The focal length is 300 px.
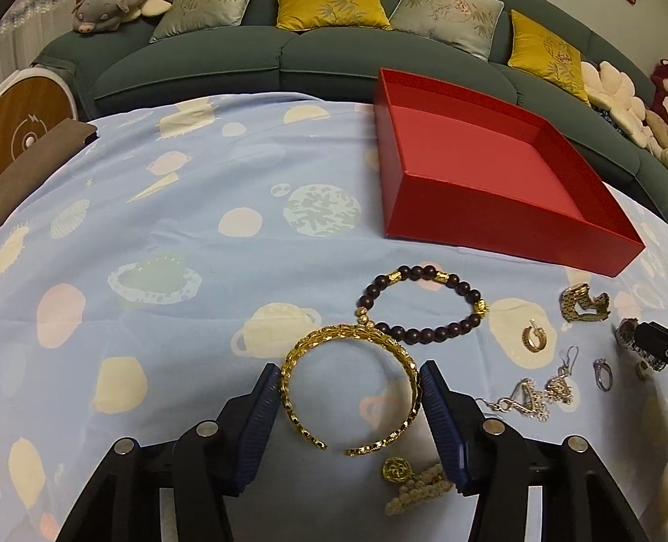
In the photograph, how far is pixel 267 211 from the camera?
0.196 meters

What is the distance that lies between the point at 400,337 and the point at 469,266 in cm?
7.3

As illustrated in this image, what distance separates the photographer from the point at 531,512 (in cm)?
8.8

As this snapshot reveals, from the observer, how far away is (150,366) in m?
0.124

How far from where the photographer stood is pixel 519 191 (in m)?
0.248

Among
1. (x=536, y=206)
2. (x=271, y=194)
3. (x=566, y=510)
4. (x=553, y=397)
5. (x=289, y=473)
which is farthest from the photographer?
(x=271, y=194)

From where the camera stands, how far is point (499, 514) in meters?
0.038

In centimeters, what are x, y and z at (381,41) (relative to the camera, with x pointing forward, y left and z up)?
(71.4, -12.8, 70.9)

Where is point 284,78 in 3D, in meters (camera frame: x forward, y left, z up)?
(0.716, 0.146, 0.547)

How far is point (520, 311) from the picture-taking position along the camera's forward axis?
16.2 centimetres

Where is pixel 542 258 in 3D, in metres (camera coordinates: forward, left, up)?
(0.186, -0.154, 0.012)

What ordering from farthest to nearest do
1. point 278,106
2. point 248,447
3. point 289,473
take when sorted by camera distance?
point 278,106
point 289,473
point 248,447

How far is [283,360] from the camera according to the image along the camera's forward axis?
5.33 inches

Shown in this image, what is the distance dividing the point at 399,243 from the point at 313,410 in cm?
11.2

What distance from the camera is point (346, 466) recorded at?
4.23 inches

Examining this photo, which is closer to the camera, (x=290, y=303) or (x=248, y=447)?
(x=248, y=447)

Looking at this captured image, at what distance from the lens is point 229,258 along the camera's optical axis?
17.0 centimetres

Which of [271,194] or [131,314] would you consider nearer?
[131,314]

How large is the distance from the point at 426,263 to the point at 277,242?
9.0cm

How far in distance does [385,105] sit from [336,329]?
7.57 inches

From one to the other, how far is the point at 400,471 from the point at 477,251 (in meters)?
0.146

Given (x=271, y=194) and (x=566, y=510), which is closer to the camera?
(x=566, y=510)

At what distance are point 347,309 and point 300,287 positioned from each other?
0.091ft
